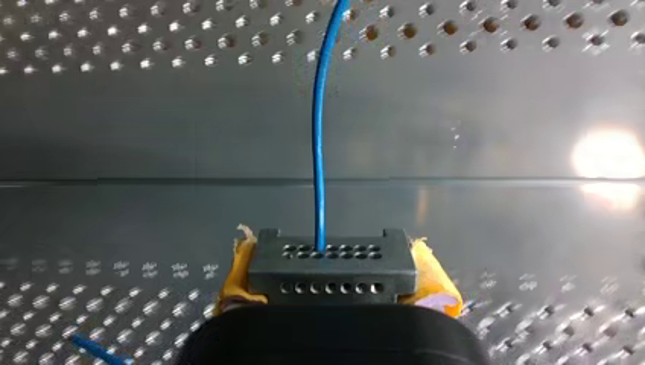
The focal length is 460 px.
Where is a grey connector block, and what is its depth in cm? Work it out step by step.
Pixel: (361, 272)
Edges: (250, 266), (414, 266)
Span in pixels = 414 - 250 = 164 px
Physical span ≈ 4.1 cm
Distance from the camera = focal length * physical span / span in pixels = 460 * 4.1 / 164 = 11.5 cm
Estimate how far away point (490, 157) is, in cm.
24.0
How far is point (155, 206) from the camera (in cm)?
27.9
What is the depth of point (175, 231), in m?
0.278
